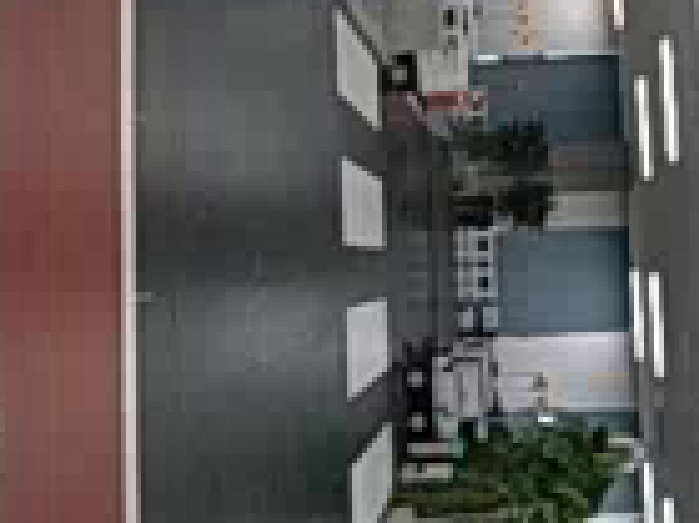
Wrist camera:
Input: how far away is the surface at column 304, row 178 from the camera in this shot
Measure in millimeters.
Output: Somewhere near 5626 mm.
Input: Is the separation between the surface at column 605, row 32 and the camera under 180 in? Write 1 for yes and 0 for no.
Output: 0
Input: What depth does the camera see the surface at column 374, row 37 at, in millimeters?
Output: The surface at column 374, row 37 sits about 8085 mm away.
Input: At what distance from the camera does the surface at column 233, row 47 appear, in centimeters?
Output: Around 434.7 cm.
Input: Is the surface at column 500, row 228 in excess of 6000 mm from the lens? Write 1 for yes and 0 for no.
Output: 1
